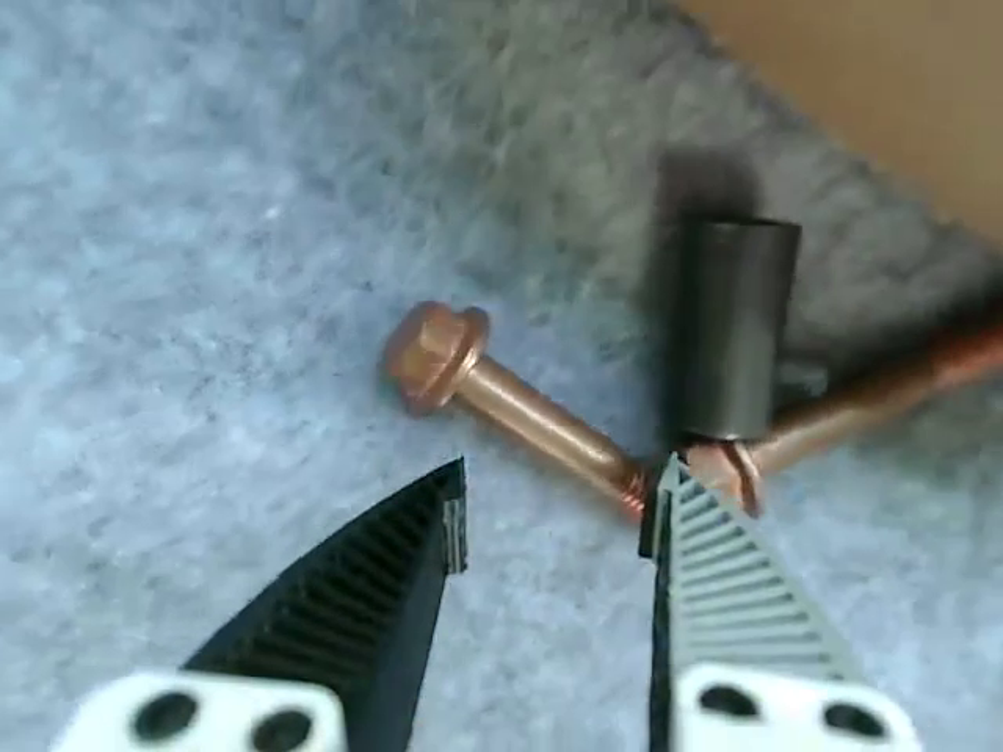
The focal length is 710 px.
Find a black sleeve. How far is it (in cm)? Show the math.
Pixel: (734, 329)
Edge pixels: (710, 439), (745, 217)
Span in the image = sqrt((745 - 710)^2 + (439 - 217)^2) = 225 px
Real span ≈ 3.6 cm
Distance from the camera = focal length * real span / span in the image = 710 * 3.6 / 225 = 11.4 cm
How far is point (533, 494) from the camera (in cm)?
12.7
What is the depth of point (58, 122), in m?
0.099
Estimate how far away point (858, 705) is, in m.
0.073
